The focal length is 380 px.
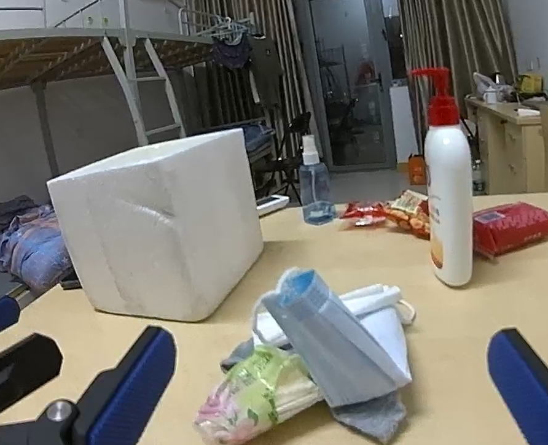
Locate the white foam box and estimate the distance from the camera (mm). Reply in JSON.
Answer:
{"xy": [158, 228], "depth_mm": 323}

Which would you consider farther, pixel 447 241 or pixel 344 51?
pixel 344 51

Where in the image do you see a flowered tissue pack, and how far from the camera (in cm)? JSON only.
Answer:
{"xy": [250, 393], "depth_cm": 19.7}

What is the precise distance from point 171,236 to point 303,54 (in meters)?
3.732

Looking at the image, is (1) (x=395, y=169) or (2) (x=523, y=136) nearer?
(2) (x=523, y=136)

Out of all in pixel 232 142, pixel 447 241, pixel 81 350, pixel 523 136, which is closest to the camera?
pixel 447 241

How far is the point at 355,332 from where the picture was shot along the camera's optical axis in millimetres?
177

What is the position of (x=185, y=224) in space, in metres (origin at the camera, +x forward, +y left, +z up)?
(0.329, 0.079, -0.002)

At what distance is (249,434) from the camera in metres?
0.187

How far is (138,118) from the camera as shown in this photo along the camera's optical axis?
178.6 centimetres

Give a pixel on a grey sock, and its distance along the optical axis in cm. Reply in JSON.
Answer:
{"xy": [373, 417], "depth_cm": 19.0}

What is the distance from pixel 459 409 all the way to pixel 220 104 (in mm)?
4140

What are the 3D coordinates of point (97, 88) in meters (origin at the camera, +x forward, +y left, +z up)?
(2.783, 1.511, 1.098)

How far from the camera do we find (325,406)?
0.732 feet

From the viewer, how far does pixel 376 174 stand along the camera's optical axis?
367.6 centimetres

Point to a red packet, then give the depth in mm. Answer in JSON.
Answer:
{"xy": [515, 228], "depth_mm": 337}

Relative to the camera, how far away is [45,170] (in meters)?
2.329

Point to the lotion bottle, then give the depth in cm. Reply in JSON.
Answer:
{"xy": [447, 197], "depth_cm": 29.1}

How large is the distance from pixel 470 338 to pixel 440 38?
3.571m

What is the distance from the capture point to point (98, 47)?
1895 millimetres

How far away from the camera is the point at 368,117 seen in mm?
3690

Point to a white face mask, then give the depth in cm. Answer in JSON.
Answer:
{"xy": [386, 326], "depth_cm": 24.6}

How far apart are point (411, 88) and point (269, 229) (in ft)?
10.687
